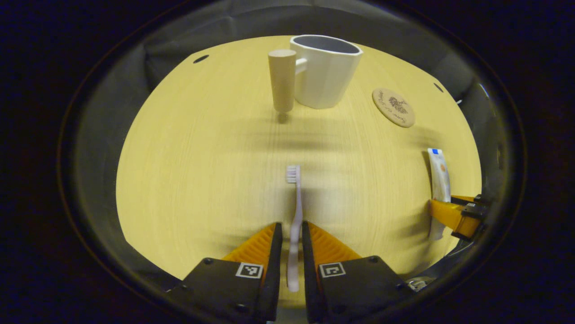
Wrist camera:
Point to the round cork coaster.

(394, 107)

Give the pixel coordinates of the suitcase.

I can't tell, because I don't see any suitcase.

Find a white cup and give the pixel.

(324, 69)

how about point (233, 100), is it farther than 41 cm from the camera
(Y/N)

N

Point to a pale toothbrush.

(298, 214)

Give me the depth of point (361, 155). I need it in cm. Reply in plain English.

16.5 cm from the camera.

